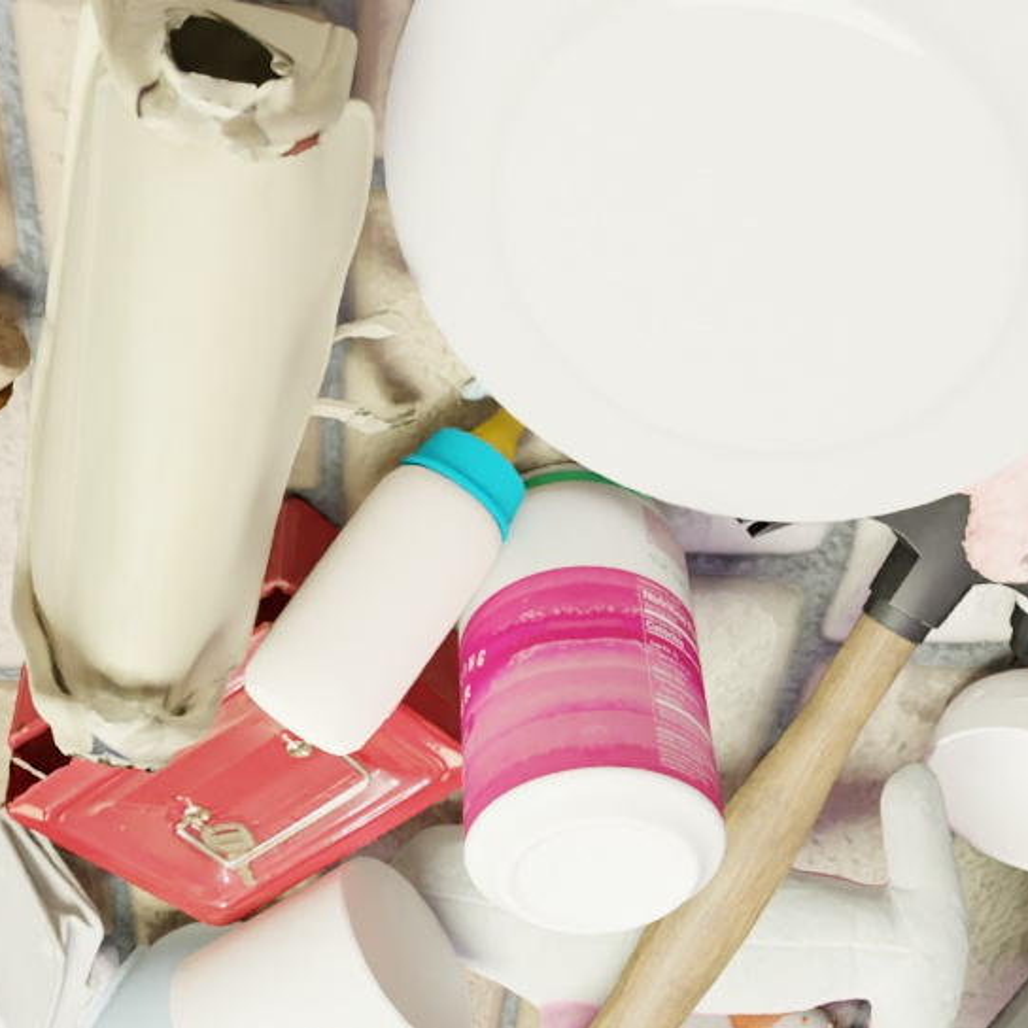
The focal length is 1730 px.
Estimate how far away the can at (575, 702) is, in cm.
62.7
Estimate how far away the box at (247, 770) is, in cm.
69.5
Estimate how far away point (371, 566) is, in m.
0.583
